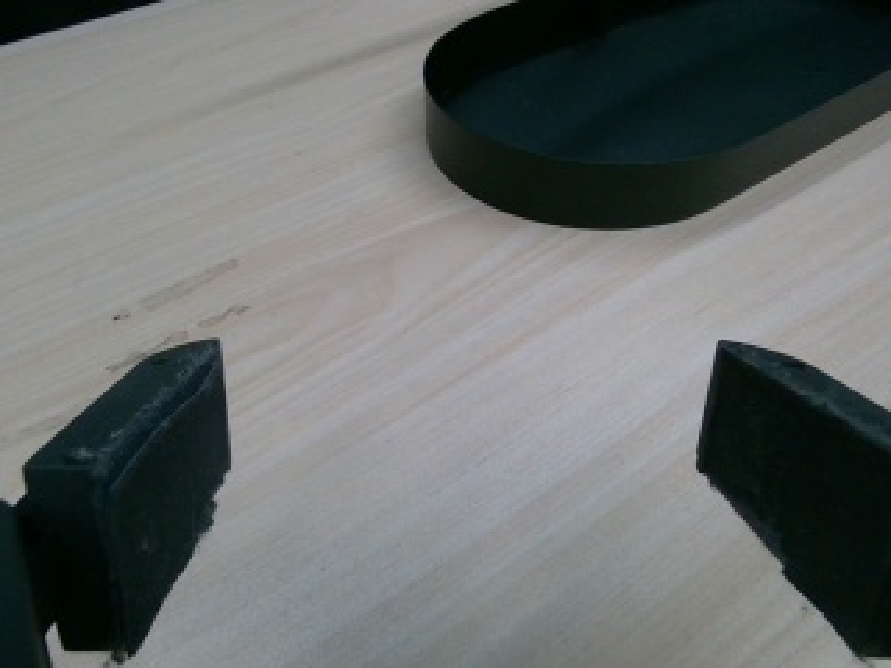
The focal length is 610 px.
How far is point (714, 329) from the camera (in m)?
0.211
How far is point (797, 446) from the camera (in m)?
0.078
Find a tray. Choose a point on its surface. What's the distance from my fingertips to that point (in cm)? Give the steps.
Where the fingertips would meet: at (463, 374), depth ≈ 11.4 cm
Tray: at (619, 109), depth ≈ 29.9 cm
Ahead = object depth − fingertip depth = 29.9 − 11.4 = 18.5 cm
Right of the fingertips ≈ 9.3 cm
Down from the fingertips ≈ -11.9 cm
Total distance = √(ahead² + right² + down²) = √(18.5² + 9.3² + (-11.9)²) = 23.9 cm
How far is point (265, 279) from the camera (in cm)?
24.2
